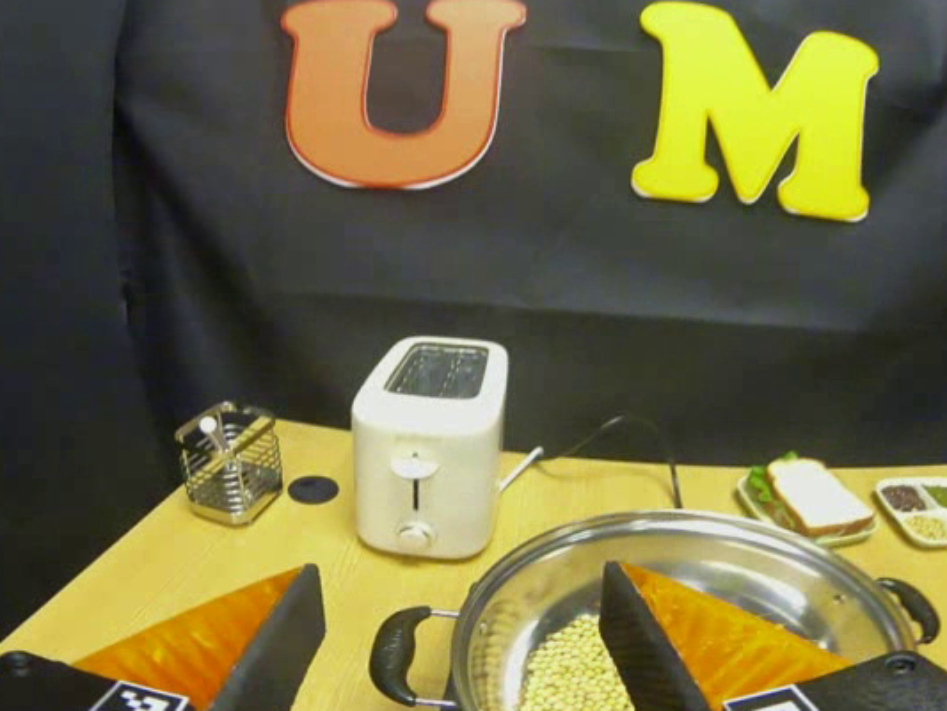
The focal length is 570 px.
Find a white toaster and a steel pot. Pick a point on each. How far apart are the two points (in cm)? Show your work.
White toaster: at (427, 447), depth ≈ 41.0 cm
Steel pot: at (580, 596), depth ≈ 32.1 cm
Difference in the image plane ≈ 13.9 cm
Depth difference = 41.0 − 32.1 = 8.9 cm
Distance = √(difference in the image plane² + depth difference²) = √(13.9² + 8.9²) = 16.5 cm
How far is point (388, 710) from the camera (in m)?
0.274
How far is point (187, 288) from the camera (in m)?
0.695
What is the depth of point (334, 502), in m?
0.518
